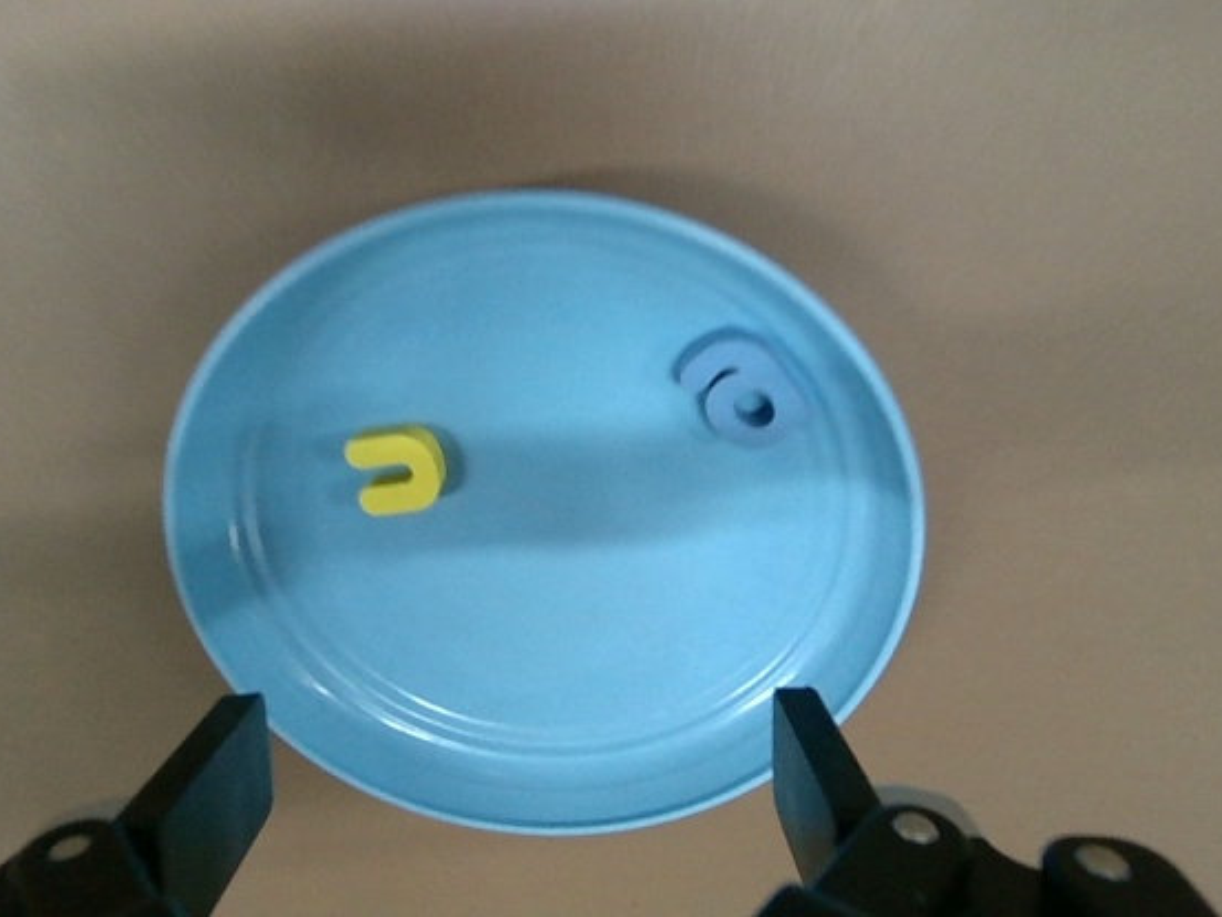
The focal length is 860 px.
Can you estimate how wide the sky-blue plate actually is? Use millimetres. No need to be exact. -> ~194 mm.
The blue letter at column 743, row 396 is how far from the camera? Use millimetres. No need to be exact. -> ~224 mm.
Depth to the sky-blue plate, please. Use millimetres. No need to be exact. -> ~214 mm.
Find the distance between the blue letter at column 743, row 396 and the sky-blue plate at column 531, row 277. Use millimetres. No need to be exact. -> ~63 mm.
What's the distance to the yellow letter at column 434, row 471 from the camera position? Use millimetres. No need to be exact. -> ~232 mm.
